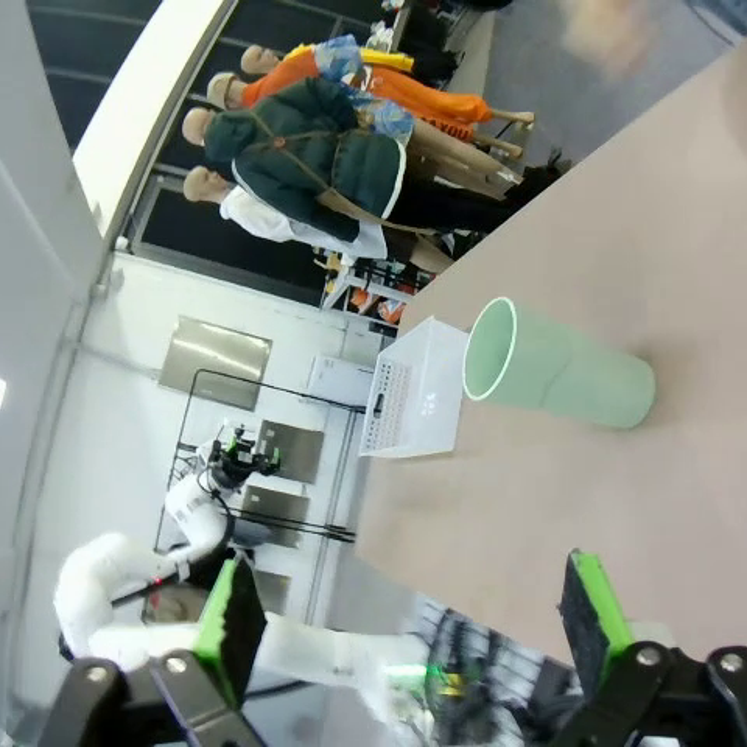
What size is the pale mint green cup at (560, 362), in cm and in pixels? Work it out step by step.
Real span ≈ 17.1 cm
Endpoints: (467, 344), (655, 381)
Span in pixels = sqrt((655 - 467)^2 + (381 - 344)^2) = 192 px
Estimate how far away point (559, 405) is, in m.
0.442
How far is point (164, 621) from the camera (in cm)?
351.9
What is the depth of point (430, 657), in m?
0.981
